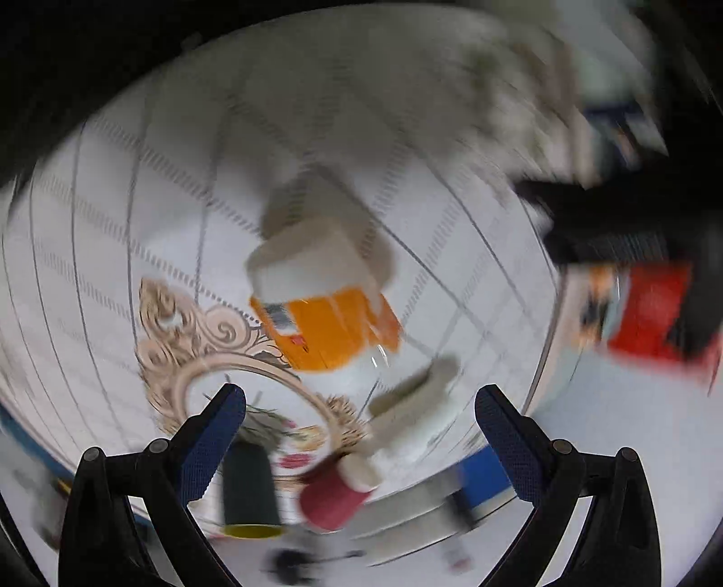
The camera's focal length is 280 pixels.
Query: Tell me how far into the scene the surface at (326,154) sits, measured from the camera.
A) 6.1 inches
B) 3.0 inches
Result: A
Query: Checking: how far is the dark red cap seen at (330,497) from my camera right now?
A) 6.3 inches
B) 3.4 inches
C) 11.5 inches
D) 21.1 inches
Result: C
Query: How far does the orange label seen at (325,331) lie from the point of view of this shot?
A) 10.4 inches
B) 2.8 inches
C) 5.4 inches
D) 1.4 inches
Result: C
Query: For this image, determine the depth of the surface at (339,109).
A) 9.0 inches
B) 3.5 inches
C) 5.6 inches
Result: C
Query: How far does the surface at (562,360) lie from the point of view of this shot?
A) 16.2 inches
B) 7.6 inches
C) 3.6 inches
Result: A
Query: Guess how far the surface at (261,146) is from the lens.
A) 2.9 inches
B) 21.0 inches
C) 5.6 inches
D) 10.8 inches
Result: C
